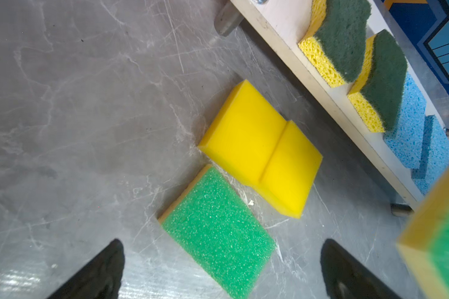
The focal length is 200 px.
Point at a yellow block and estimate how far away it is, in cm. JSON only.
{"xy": [284, 187], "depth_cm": 23.1}
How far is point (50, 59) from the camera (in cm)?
16.0
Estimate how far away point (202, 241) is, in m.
0.187
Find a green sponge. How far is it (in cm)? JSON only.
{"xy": [209, 221], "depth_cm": 19.2}
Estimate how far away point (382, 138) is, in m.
0.279
